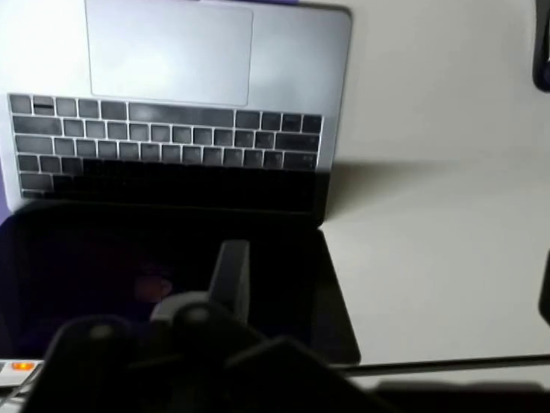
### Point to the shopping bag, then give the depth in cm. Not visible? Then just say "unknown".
unknown

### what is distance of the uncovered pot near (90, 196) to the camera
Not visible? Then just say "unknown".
unknown

### Measure the point at (451, 157) to the point at (402, 166), straight line.
5.0 cm

### Could you estimate how far the point at (239, 42) is from the camera?
47.4 cm

